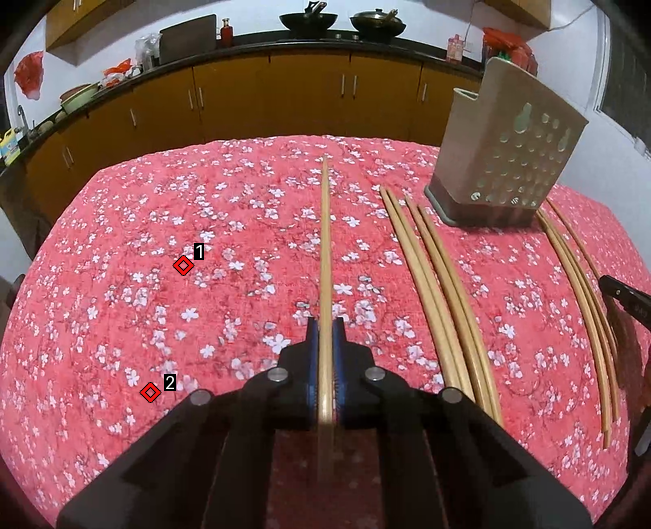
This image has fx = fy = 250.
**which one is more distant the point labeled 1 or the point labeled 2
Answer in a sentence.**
That's the point labeled 1.

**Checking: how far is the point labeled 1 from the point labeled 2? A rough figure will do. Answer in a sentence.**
My estimate is 4 inches.

